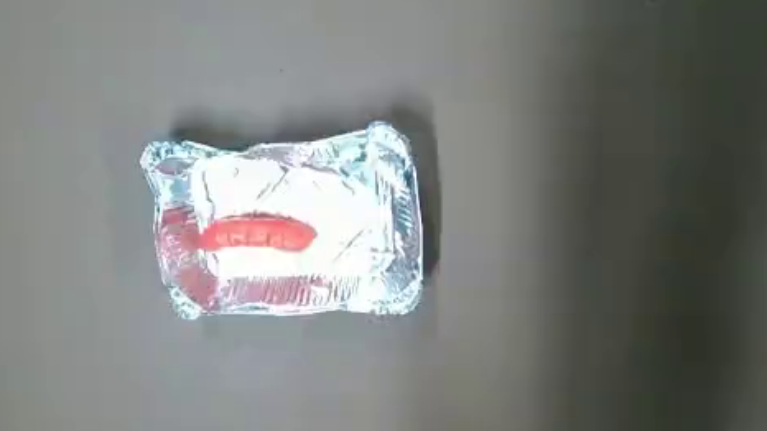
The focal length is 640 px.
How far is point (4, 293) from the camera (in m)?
0.62
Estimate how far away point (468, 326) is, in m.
0.59
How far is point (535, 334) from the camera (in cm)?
59.0
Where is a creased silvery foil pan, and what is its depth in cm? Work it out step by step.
Pixel: (278, 229)
Opposite edges: (155, 238), (421, 215)
Apparent size = √((421 - 155)² + (238 - 215)²) = 267 px
Physical size ≈ 22.3 cm
Distance = focal length × physical size / apparent size = 640 × 22.3 / 267 = 53.5 cm
